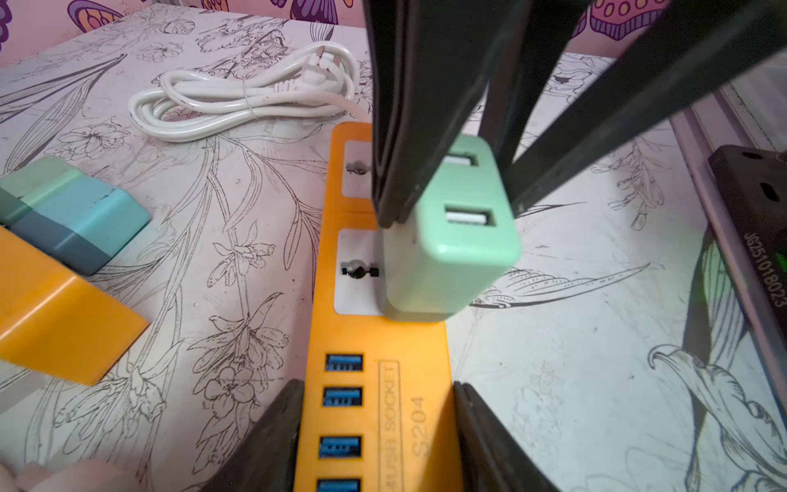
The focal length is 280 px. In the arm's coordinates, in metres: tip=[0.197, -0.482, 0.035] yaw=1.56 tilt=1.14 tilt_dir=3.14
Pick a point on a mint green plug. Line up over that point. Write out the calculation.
Mint green plug: at (455, 247)
Spot straight below the gripper: (381, 396)
Offset right in the picture ~ 0.018 m
Offset up in the picture ~ 0.016 m
Picture right, in the arm's axes = (cos(yaw), sin(yaw)) = (cos(1.56), sin(1.56)) = (0.011, 1.000)
Picture up, in the arm's axes = (-sin(yaw), cos(yaw)) = (-1.000, 0.011)
Move = offset right * picture right + offset up * picture up = 0.018 * (0.011, 1.000) + 0.016 * (-1.000, 0.011) = (-0.016, 0.018) m
Goal = tip + move = (0.197, -0.482) + (-0.016, 0.018) = (0.181, -0.464) m
Distance to move = sqrt((-0.016)**2 + 0.018**2) = 0.024 m
Lined up already (within 0.02 m)? 0.024 >= 0.02, so no
